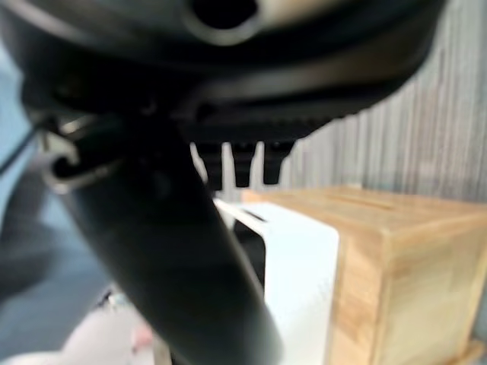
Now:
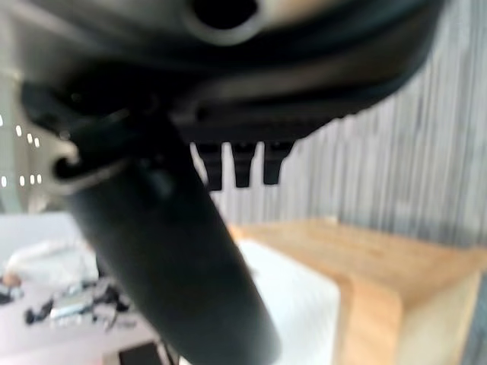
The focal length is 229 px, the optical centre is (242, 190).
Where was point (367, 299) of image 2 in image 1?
[360, 237]
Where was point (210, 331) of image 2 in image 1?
on the gripper
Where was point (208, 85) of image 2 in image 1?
on the gripper
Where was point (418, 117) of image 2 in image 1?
[440, 72]
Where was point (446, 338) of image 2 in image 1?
[452, 282]
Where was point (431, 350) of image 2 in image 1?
[432, 289]
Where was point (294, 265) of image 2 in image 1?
[302, 216]
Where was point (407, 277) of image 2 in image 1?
[404, 222]
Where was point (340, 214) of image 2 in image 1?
[364, 178]
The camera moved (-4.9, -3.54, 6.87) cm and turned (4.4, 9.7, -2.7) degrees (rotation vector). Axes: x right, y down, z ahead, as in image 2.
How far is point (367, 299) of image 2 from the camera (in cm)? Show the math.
In image 1: (360, 237)
Lens distortion: small
Corrected for the turn = (360, 237) rotated by (-4.4, -9.7, 2.7) degrees = (314, 256)
Shift in x = 314 - 367 = -53 px
Pixels from centre = 314 - 242 = 72 px
Depth = (focal length · move right - pixels from centre · move ahead) / shift = (229 · (-4.9) - 72 · 6.87) / (-53) = (-1122.1 - 494.64) / (-53) = -1616.74 / (-53) = 30.5 cm
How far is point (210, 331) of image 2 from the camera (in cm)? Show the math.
In image 1: it moves with the camera, so can't triangulate
Depth by eye ≈ 8.2 cm
